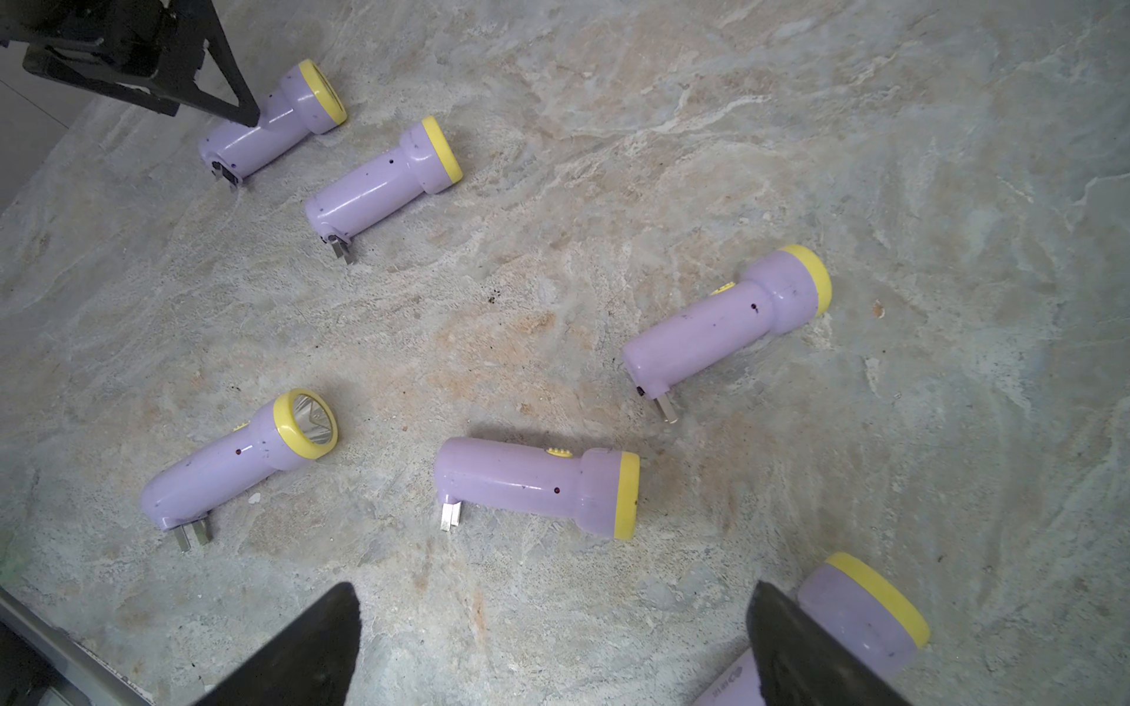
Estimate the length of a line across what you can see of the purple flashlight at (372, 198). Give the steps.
Real size ≈ 12.3 cm
Opposite edges: (320, 237), (448, 143)
Apparent size = sqrt((448 - 320)^2 + (237 - 143)^2) = 159 px
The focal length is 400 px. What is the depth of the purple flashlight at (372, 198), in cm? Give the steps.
Depth = focal length * real size / apparent size = 400 * 12.3 / 159 = 30.9 cm
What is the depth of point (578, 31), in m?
0.372
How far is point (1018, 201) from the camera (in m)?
0.272
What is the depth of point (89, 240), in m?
0.387
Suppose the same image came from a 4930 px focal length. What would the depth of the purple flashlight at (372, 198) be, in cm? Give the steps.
Depth = focal length * real size / apparent size = 4930 * 12.3 / 159 = 381.4 cm
